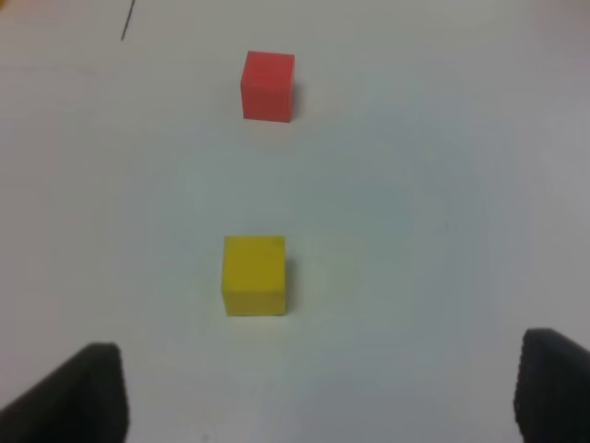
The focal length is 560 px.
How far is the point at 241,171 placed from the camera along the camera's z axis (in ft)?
1.48

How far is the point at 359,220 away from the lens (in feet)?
1.40

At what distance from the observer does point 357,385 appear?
353 millimetres

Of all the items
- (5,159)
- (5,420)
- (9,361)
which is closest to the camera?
(5,420)

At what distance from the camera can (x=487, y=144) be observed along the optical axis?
1.567 feet

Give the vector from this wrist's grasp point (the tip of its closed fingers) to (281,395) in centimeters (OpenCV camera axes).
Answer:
(-1.2, 7.7, 22.8)

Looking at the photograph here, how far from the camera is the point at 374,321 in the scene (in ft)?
1.24

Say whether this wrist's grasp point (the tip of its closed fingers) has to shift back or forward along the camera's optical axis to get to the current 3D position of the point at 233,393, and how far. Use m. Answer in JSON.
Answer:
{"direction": "forward", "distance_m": 0.227}

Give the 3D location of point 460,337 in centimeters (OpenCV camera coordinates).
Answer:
(10.8, 7.6, 37.5)

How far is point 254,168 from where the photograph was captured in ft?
1.49

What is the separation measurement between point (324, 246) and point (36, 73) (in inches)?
12.23

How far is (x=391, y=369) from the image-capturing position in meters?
0.36

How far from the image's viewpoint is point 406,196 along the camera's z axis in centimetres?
44.3

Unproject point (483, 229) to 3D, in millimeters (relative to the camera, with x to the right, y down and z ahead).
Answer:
(141, 5, 426)

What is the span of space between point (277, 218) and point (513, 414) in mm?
206

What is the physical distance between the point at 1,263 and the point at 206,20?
0.31 metres

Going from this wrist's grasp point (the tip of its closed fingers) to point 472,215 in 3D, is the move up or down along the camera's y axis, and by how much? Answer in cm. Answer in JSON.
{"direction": "up", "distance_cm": 3.5}

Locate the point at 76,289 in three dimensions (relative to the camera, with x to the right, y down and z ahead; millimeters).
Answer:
(-150, 46, 385)

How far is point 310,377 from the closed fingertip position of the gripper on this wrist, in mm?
244

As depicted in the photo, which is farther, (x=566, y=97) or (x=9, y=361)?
(x=566, y=97)

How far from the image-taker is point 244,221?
42.3 cm

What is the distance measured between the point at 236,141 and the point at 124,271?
0.14 metres

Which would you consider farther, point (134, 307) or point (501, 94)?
point (501, 94)

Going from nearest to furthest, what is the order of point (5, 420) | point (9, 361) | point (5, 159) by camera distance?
point (5, 420) < point (9, 361) < point (5, 159)

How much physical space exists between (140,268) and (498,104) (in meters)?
0.34

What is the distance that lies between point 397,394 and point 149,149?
10.64 inches
